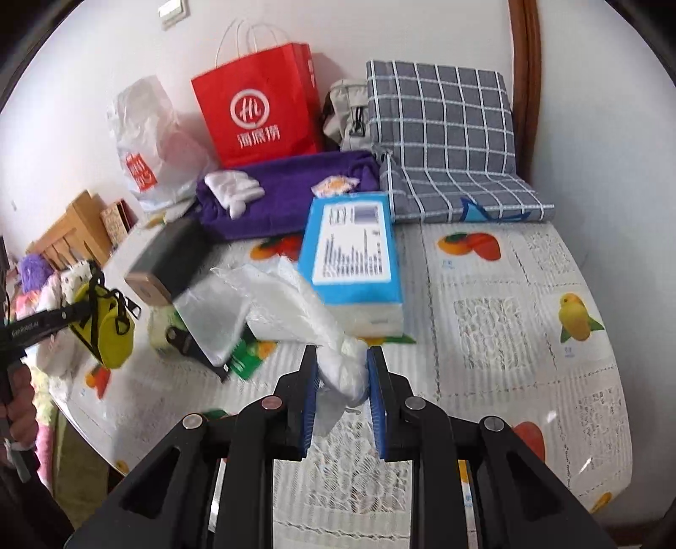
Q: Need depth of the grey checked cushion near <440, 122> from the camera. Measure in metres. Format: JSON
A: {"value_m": 0.351}
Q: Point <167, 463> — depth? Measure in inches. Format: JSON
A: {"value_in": 1.8}
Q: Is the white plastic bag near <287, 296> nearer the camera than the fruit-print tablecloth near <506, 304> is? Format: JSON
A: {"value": true}
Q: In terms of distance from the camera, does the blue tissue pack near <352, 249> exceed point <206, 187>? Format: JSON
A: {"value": false}
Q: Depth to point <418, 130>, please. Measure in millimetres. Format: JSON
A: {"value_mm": 358}
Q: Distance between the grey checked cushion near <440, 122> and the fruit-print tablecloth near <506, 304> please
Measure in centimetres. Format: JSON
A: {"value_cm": 31.6}
